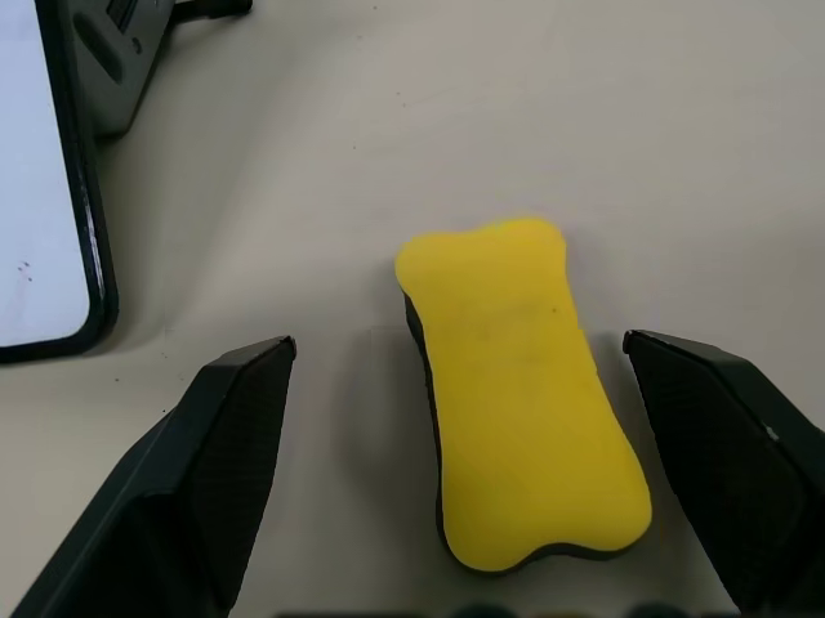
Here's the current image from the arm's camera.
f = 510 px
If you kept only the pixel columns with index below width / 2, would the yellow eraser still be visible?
No
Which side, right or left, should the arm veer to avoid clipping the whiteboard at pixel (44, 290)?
Right
